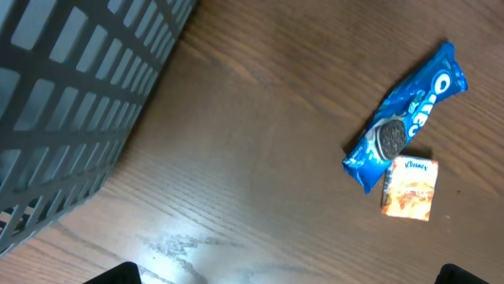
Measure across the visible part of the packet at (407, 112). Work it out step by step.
Physical size ≈ 17.7 cm
Edge pixels: (349, 174), (456, 62)
Size in the image = √((456 - 349)² + (174 - 62)²) = 155 px
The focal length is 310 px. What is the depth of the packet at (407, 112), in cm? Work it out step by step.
Depth = focal length · physical size / size in the image = 310 · 17.7 / 155 = 35.4 cm
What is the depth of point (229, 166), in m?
0.362
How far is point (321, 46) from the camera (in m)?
0.361
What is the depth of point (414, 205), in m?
0.362
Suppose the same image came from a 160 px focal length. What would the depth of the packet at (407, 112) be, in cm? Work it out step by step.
Depth = focal length · physical size / size in the image = 160 · 17.7 / 155 = 18.3 cm
